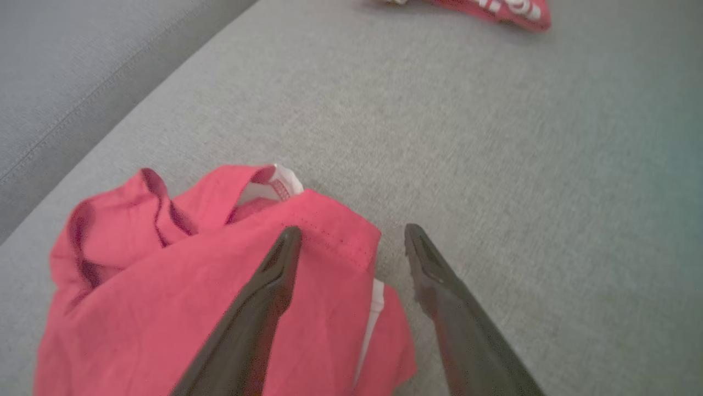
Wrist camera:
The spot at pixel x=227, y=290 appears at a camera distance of 0.10 m.
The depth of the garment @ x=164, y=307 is 0.10 m.
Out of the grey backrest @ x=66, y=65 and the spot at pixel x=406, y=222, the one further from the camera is the grey backrest @ x=66, y=65.
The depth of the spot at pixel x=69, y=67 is 0.34 m.
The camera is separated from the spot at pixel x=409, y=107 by 0.18 m.
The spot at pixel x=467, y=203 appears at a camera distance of 0.15 m.
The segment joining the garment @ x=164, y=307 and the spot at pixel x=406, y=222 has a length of 0.12 m.
